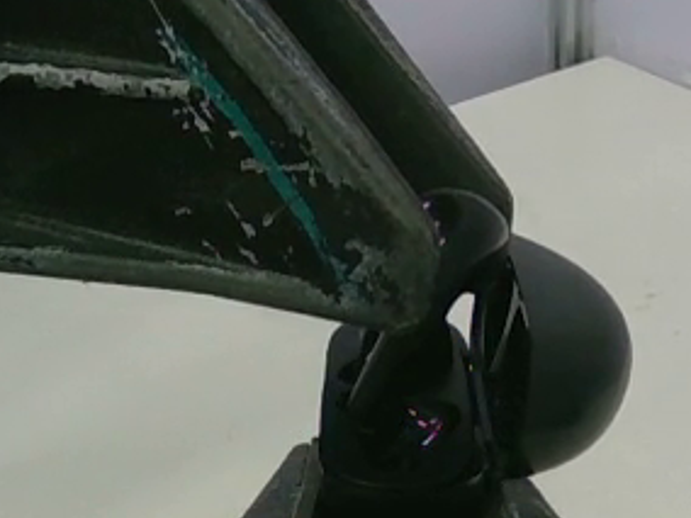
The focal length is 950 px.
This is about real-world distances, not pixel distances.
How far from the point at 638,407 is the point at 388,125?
0.411m

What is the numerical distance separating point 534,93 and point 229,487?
20.06 inches

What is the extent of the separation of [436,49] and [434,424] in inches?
31.52

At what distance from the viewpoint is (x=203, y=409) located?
535 millimetres

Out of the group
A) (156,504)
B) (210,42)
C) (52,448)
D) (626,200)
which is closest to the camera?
(210,42)

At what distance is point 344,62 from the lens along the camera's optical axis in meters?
0.121

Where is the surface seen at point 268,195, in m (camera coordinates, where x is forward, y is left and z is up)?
(0.108, 0.008, 0.007)

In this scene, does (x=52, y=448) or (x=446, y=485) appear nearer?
(x=446, y=485)

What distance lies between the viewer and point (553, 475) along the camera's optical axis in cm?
45.7

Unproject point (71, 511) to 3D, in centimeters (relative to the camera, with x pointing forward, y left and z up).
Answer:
(48.1, 13.8, -12.9)

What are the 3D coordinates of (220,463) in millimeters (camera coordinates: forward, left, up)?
(496, 65, -108)

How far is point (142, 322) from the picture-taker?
61.8cm

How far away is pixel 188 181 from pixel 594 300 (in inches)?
1.98

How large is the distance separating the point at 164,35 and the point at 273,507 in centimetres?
5.6

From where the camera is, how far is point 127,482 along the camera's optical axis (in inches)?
19.42

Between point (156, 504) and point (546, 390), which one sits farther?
point (156, 504)

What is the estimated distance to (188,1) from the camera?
0.104 metres

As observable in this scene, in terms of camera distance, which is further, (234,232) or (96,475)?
(96,475)

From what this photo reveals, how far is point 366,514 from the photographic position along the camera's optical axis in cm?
11.3

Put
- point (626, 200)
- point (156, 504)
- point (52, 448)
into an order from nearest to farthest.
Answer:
point (156, 504) → point (52, 448) → point (626, 200)

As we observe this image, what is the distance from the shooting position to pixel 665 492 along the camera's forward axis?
0.438 metres

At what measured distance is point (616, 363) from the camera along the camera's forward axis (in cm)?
11.0

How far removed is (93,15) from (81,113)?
1.1cm
